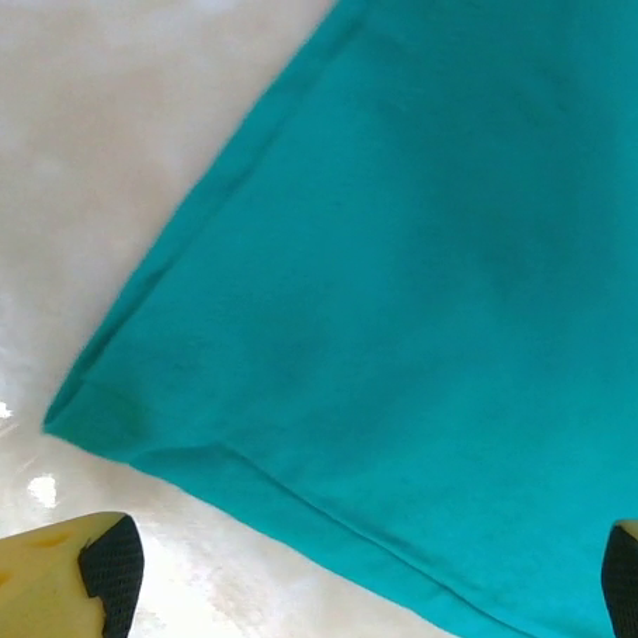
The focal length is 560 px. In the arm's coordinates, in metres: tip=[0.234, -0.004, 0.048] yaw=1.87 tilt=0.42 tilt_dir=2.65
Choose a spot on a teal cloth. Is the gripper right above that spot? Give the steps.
Teal cloth: pixel (484, 302)
Going straight down, the gripper lands at: (323, 465)
Error right in the image ≈ 0.041 m
Error up in the image ≈ 0.037 m
Image right, in the arm's axes = (cos(yaw), sin(yaw)) = (cos(1.87), sin(1.87)) = (-0.295, 0.956)
Image up, in the arm's axes = (-sin(yaw), cos(yaw)) = (-0.956, -0.295)
Move = error right × image right + error up × image up = 0.041 × (-0.295, 0.956) + 0.037 × (-0.956, -0.295) = (-0.047, 0.028) m
New position = tip + move = (0.234, -0.004) + (-0.047, 0.028) = (0.187, 0.024) m
Distance to move = √((-0.047)² + 0.028²) = 0.055 m
Lined up (within 0.02 m)? 0.055 ≥ 0.02, so no
